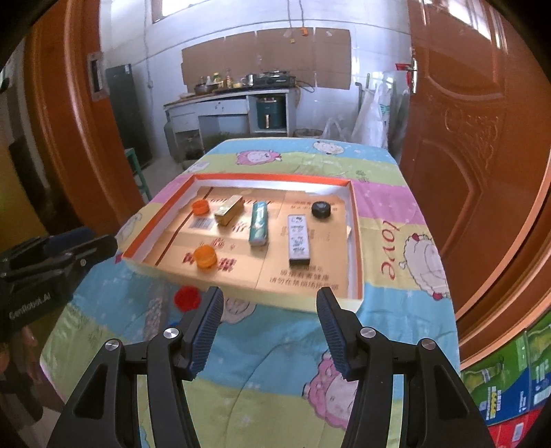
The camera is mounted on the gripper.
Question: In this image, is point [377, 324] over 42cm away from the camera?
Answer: No.

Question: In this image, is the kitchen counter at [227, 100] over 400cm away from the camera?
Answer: No.

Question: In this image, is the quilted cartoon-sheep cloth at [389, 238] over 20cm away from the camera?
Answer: Yes.

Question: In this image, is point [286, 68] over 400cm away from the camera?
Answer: No.

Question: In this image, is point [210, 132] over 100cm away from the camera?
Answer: Yes.

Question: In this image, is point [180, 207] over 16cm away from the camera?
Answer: Yes.

